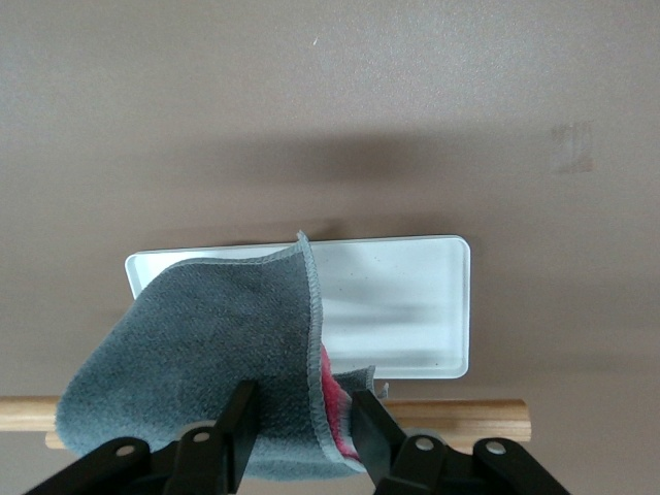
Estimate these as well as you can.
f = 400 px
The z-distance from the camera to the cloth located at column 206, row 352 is 16.1 centimeters.
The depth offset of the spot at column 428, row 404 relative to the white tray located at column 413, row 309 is -12.1 centimeters.
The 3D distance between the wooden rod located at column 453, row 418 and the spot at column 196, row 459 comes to 9.7 centimeters.
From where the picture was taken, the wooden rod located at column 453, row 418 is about 15.3 centimeters away.
